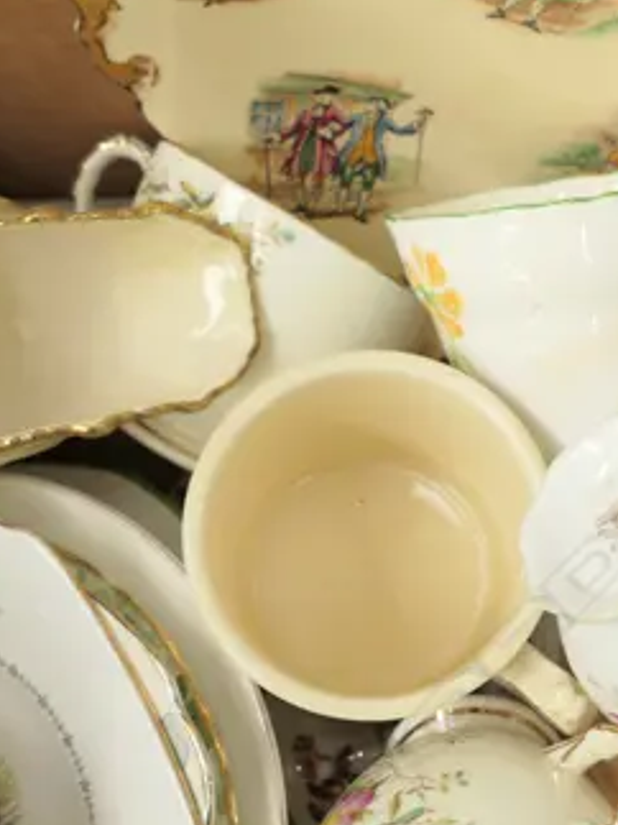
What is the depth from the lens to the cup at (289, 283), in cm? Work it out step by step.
Edges: (102, 140), (235, 405)
True size across the view ≈ 7.7 cm
Apparent size = √((235 - 102)² + (405 - 140)²) = 297 px
Focal length ≈ 1730 px
Distance = focal length · true size / apparent size = 1730 · 7.7 / 297 = 44.9 cm
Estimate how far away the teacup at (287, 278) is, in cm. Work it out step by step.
Edges: (98, 142), (232, 408)
True size across the view ≈ 7.7 cm
Apparent size = √((232 - 98)² + (408 - 142)²) = 298 px
Distance = focal length · true size / apparent size = 1730 · 7.7 / 298 = 44.7 cm
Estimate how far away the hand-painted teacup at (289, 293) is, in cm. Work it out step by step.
Edges: (98, 142), (232, 408)
True size across the view ≈ 7.7 cm
Apparent size = √((232 - 98)² + (408 - 142)²) = 298 px
Distance = focal length · true size / apparent size = 1730 · 7.7 / 298 = 44.7 cm
